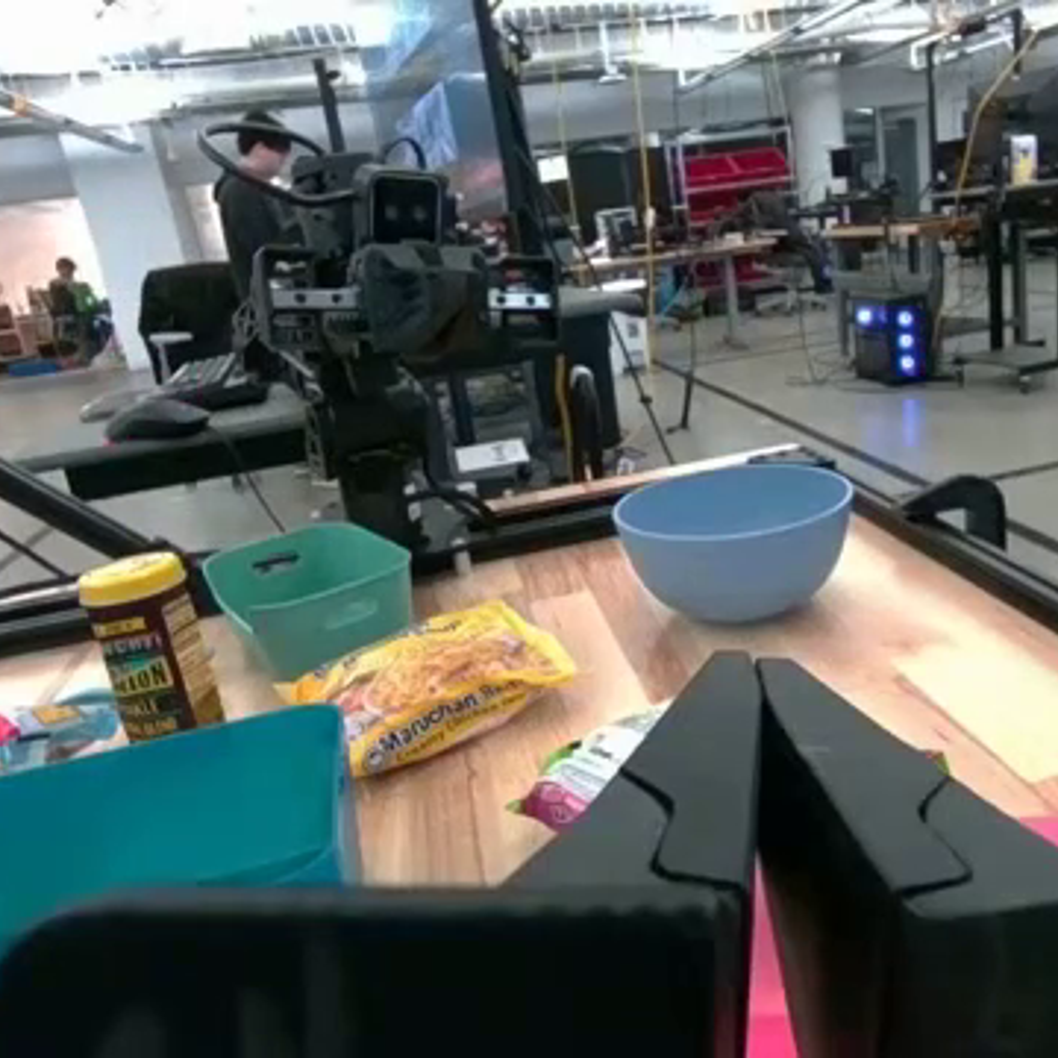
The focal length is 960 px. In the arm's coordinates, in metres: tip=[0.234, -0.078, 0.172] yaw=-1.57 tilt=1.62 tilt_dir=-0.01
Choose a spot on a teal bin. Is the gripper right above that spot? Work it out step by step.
Teal bin: at (207, 806)
Where the gripper would land: below the picture
Gap right in the picture ≈ -0.222 m
Gap up in the picture ≈ 0.248 m
Picture right, in the arm's axes = (cos(yaw), sin(yaw)) = (cos(-1.57), sin(-1.57)) = (0.001, -1.000)
Picture up, in the arm's axes = (-sin(yaw), cos(yaw)) = (1.000, 0.001)
Move = gap right · picture right + gap up · picture up = -0.222 · (0.001, -1.000) + 0.248 · (1.000, 0.001) = (0.248, 0.222) m
Goal = tip + move = (0.234, -0.078) + (0.248, 0.222) = (0.482, 0.144) m
Distance to move = √(0.248² + 0.222²) = 0.333 m
Lined up (within 0.02 m)? 0.333 ≥ 0.02, so no
